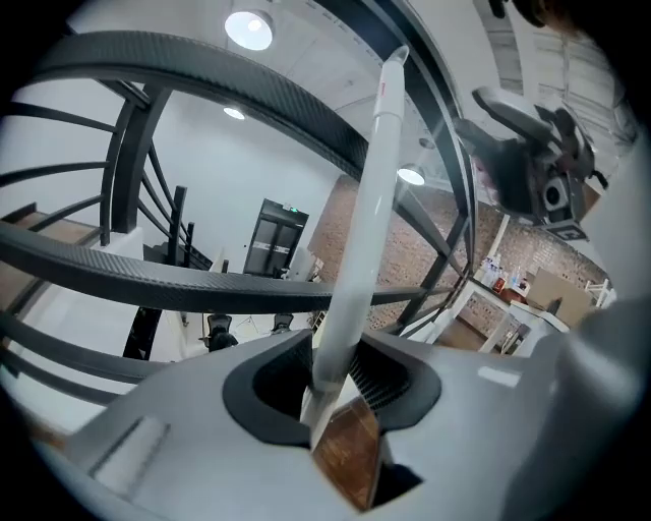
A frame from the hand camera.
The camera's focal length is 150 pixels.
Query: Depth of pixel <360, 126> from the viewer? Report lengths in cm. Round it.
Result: The camera is 315 cm from pixel <360, 126>.
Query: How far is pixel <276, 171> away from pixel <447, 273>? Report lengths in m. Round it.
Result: About 5.59 m apart.
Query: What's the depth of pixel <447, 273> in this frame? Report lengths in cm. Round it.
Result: That's 270 cm.
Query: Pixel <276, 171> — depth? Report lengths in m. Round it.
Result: 4.60 m from the camera.
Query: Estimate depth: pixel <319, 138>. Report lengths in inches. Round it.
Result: Depth: 4 in.
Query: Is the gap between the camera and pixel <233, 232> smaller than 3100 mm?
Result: No.
